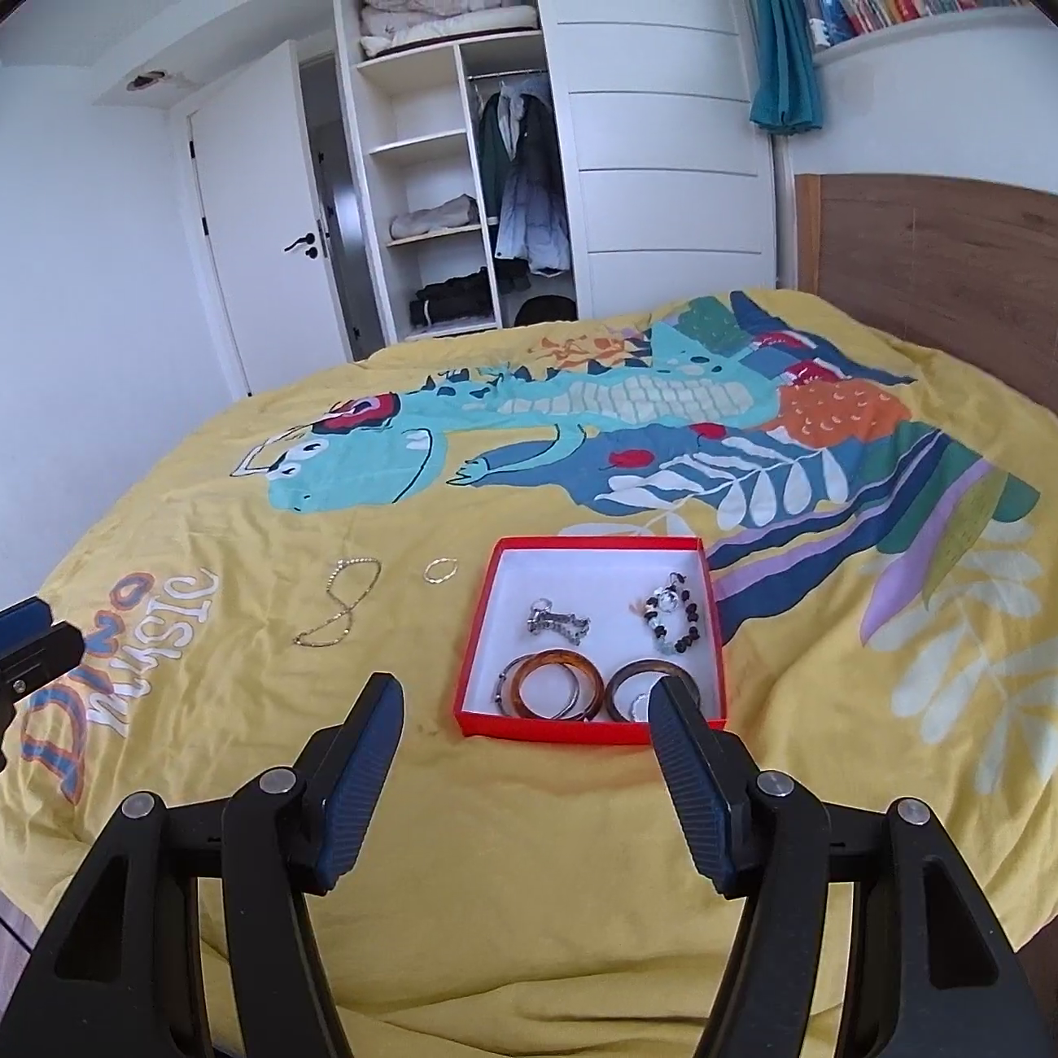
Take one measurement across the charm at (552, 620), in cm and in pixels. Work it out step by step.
Physical span ≈ 5.6 cm
Opposite edges: (529, 613), (588, 631)
Apparent span = √((588 − 529)² + (631 − 613)²) = 62 px
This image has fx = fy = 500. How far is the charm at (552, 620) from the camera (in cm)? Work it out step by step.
Depth = focal length × physical span / apparent span = 500 × 5.6 / 62 = 45.2 cm
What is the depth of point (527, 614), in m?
0.474
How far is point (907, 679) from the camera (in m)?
0.317
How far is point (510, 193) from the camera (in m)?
1.388
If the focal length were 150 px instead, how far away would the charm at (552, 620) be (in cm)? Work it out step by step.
Depth = focal length × physical span / apparent span = 150 × 5.6 / 62 = 13.5 cm
